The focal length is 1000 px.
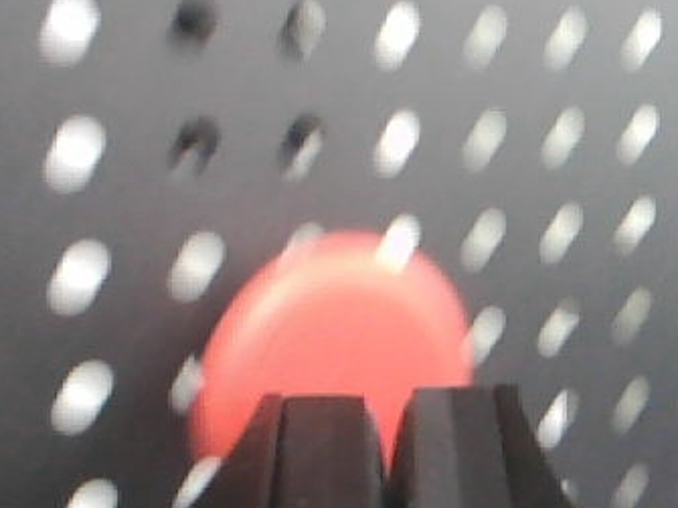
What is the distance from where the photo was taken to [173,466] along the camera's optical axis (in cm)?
15.3

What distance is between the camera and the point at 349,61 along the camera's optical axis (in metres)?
0.152

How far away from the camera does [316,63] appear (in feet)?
0.490

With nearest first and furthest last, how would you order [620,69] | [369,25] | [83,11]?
[83,11] → [369,25] → [620,69]

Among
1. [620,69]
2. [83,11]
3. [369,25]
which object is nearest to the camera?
[83,11]

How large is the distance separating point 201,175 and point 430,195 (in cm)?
3.8

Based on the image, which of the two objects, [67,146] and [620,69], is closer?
[67,146]

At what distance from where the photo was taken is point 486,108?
0.536ft

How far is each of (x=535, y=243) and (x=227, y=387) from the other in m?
0.065

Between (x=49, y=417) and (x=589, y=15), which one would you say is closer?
(x=49, y=417)

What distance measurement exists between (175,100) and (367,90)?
3.3 cm

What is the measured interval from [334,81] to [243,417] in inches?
2.08

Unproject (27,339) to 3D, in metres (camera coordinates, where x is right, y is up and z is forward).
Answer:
(-0.042, -0.011, 0.139)

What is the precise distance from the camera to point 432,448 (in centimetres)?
9.7

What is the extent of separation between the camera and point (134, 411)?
0.486ft

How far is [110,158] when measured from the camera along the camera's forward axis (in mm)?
135

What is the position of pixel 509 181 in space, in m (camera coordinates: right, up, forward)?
(0.029, 0.012, 0.167)

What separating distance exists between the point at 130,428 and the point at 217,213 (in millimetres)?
33

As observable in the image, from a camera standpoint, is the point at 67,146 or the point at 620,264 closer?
the point at 67,146

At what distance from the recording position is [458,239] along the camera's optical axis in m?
0.165

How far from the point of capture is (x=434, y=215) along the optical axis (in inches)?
6.37

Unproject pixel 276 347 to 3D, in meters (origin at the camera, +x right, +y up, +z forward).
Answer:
(-0.008, -0.012, 0.131)

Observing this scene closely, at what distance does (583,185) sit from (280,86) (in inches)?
2.37
